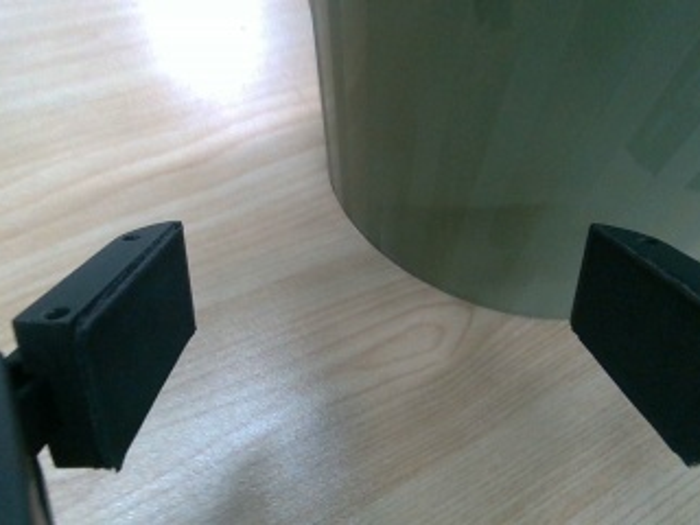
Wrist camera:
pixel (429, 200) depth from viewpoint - 5.4 inches
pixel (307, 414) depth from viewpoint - 5.5 inches
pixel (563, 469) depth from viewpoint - 5.2 inches
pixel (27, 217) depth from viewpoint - 7.1 inches
